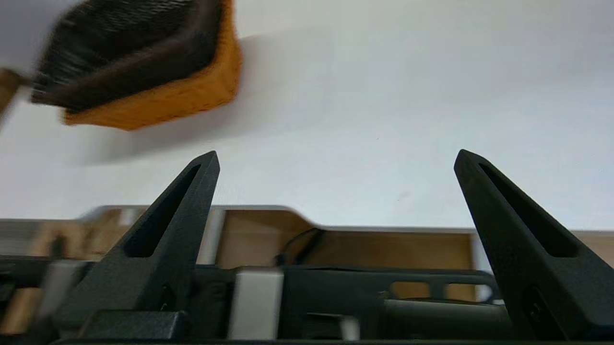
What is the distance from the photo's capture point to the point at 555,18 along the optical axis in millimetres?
460

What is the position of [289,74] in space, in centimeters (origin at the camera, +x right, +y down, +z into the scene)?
(-3.3, -18.3, 57.6)

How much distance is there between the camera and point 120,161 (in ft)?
2.009

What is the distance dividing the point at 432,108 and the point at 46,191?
765mm

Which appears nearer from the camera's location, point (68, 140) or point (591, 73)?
point (591, 73)

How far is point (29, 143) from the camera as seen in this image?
2.447ft

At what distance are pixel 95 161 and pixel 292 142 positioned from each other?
43.7cm

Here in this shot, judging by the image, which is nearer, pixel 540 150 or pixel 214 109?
pixel 540 150

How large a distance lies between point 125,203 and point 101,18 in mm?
401

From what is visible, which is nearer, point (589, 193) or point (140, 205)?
point (589, 193)

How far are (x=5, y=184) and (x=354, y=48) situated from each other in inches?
32.15

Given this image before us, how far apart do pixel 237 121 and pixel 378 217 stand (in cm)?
30.8

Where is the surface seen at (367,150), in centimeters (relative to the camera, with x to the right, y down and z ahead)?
(8.8, -3.3, 45.5)

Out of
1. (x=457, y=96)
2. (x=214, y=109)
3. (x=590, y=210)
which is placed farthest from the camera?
(x=214, y=109)

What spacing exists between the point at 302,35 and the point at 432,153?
36.3cm

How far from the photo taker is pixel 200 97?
0.540 metres

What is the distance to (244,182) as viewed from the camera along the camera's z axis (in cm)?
49.4

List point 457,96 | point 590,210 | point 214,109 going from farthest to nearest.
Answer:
point 214,109 > point 457,96 > point 590,210

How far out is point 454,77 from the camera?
1.528 feet

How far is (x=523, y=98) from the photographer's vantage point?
41.8 cm

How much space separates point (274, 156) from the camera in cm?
50.0

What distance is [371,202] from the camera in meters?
0.416

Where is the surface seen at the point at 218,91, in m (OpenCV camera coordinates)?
(-0.155, -0.141, 0.540)
